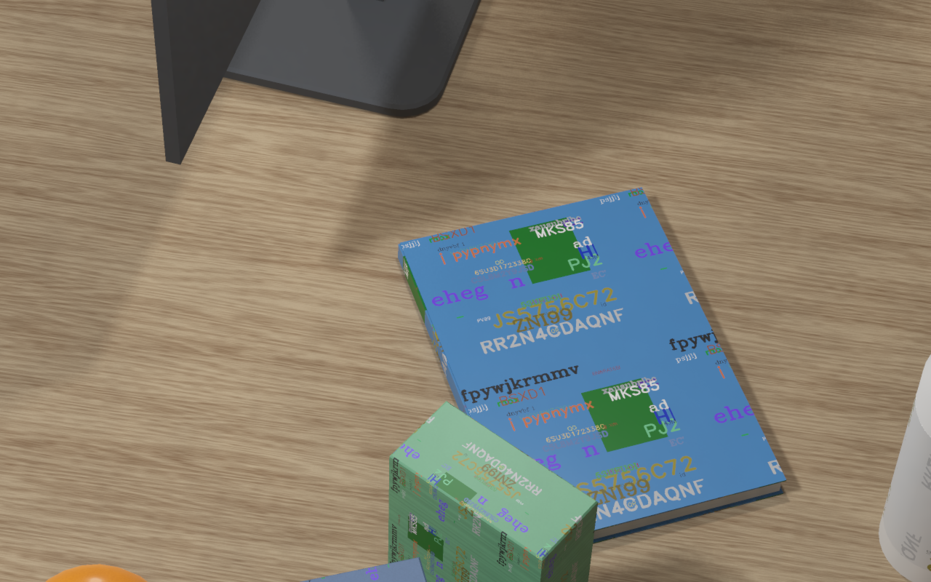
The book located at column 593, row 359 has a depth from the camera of 1.4 m.
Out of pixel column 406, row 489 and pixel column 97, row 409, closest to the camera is pixel column 406, row 489.
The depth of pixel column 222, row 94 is 1.5 m.
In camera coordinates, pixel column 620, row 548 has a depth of 1.3 m.
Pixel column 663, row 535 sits 1.3 m from the camera.
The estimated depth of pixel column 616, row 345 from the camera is 1.4 m.
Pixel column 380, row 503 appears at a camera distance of 1.3 m.
